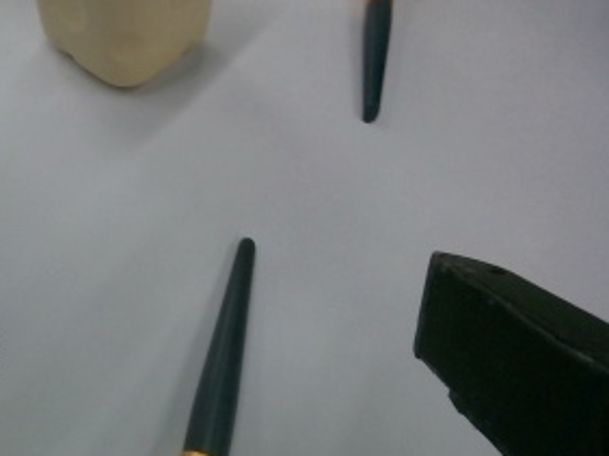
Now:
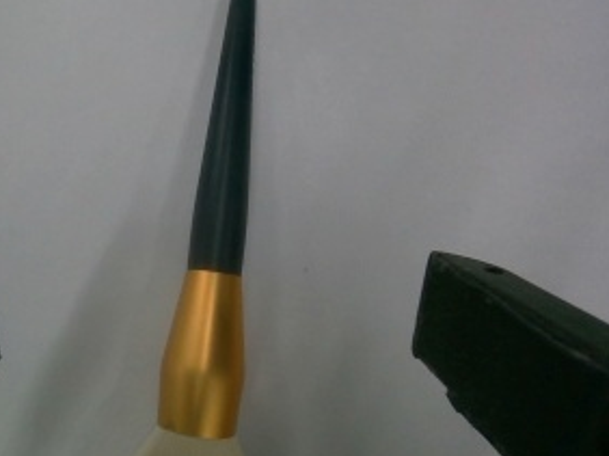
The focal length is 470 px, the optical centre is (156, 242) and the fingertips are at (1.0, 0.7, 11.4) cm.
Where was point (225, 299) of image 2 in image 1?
out of view
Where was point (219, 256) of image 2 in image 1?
[211, 439]
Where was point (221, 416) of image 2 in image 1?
out of view
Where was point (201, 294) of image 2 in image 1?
out of view
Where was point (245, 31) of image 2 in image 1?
[246, 270]
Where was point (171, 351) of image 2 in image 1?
out of view
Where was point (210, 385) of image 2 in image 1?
out of view
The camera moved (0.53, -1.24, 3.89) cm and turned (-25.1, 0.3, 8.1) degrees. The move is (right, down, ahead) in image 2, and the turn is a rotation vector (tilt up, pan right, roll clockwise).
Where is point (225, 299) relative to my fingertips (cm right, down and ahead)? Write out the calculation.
Same point in image 1: out of view, so can't triangulate
Estimated depth ≈ 13.6 cm
Right of the camera = (x - centre x) · depth / focal length = (225 - 156) · 13.6 / 470 = 2.0 cm
Down from the camera = (y - centre y) · depth / focal length = (299 - 242) · 13.6 / 470 = 1.6 cm
Offset = (right, down, depth) - fingertips = (2.0, 1.6, 13.6) - (1.0, 0.7, 11.4) = (1.0, 0.9, 2.2) cm
Would closing now pinch that exact spot? no
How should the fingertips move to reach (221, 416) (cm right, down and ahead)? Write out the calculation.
Same point in image 1: out of view, so can't triangulate
Estimated depth ≈ 12.8 cm
Right of the camera = (x - centre x) · depth / focal length = (221 - 156) · 12.8 / 470 = 1.8 cm
Down from the camera = (y - centre y) · depth / focal length = (416 - 242) · 12.8 / 470 = 4.7 cm
Offset = (right, down, depth) - fingertips = (1.8, 4.7, 12.8) - (1.0, 0.7, 11.4) = (0.8, 4.0, 1.4) cm
Would closing now pinch that exact spot? no
